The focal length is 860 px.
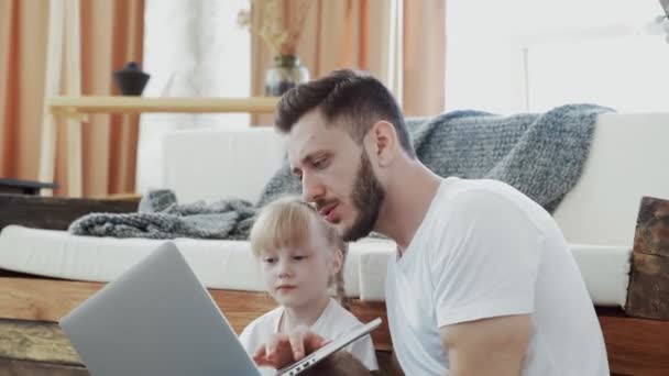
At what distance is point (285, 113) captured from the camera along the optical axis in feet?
3.76

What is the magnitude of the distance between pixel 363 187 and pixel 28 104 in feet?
7.71

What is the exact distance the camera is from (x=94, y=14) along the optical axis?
123 inches

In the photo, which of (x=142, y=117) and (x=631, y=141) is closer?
(x=631, y=141)

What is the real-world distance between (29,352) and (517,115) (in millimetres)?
1173

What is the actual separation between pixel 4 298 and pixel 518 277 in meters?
1.30

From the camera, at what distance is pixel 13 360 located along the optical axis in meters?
1.84

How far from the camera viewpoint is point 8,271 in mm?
2018

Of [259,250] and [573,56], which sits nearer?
[259,250]

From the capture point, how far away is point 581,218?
182cm

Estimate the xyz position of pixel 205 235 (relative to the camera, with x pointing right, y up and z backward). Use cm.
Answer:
(-29, -11, -195)

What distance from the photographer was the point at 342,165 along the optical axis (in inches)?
42.8

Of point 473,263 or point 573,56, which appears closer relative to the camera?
point 473,263

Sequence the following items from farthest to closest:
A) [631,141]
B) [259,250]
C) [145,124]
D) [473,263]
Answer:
[145,124] > [631,141] > [259,250] > [473,263]

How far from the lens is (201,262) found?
5.58 feet

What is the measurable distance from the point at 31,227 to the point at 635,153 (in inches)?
58.1

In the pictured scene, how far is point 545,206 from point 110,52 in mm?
1880

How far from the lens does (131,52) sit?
3.12m

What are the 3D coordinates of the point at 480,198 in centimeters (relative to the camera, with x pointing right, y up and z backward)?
(17, -1, -98)

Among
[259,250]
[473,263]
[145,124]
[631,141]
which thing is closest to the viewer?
[473,263]

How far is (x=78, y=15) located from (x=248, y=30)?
60cm

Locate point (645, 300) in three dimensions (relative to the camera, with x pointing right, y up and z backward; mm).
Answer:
(437, -159, -1215)

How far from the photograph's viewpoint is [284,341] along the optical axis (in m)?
1.22
